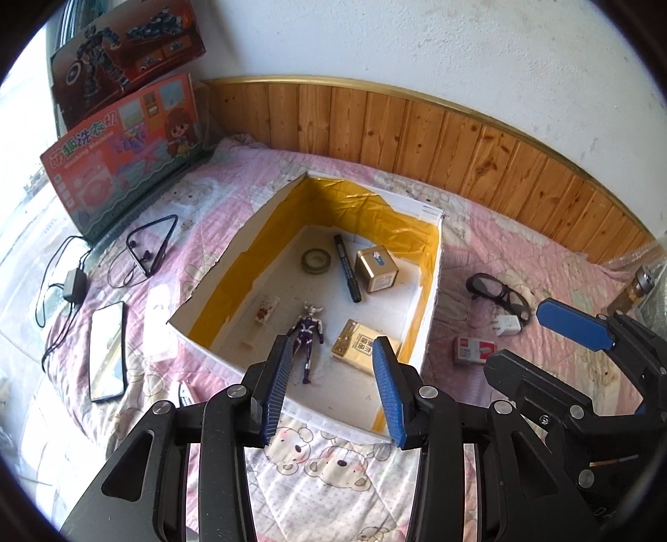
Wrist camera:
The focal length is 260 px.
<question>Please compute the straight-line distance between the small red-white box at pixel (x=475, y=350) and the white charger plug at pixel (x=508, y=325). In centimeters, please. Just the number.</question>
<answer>8.5</answer>
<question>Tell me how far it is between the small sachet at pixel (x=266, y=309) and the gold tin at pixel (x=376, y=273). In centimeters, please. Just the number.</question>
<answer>15.9</answer>
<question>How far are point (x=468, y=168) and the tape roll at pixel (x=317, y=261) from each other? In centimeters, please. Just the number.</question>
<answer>44.2</answer>
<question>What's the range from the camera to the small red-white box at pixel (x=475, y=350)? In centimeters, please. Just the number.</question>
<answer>31.2</answer>
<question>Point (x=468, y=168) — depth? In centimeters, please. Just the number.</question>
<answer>52.1</answer>
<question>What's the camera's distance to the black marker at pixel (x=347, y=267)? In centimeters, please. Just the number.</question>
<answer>39.6</answer>
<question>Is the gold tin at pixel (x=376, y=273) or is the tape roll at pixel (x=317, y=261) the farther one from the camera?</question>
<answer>tape roll</answer>
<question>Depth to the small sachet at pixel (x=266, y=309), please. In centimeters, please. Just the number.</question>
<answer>34.5</answer>
